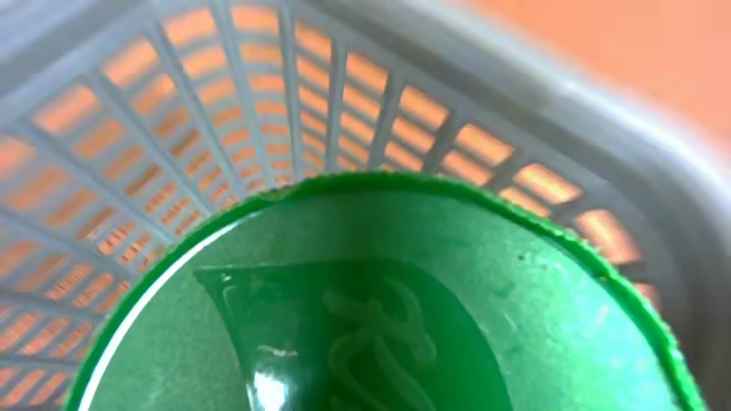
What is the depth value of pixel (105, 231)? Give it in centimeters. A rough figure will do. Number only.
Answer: 23
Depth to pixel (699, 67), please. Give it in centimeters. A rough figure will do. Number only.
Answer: 32
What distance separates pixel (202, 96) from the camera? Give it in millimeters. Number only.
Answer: 230
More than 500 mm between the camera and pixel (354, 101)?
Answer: No.
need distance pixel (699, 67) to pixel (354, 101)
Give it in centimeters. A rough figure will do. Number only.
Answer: 32
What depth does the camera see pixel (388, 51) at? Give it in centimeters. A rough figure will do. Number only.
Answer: 17
